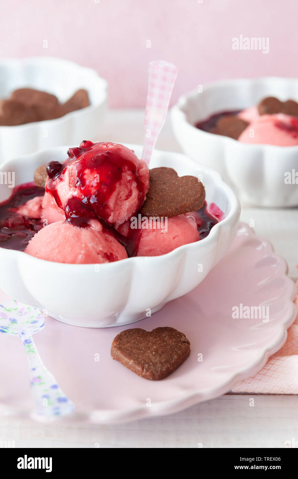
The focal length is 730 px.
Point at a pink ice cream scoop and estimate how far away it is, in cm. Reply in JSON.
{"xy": [99, 182], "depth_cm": 39.2}
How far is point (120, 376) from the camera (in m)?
0.364
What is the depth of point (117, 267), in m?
0.355
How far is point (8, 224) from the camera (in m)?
0.409
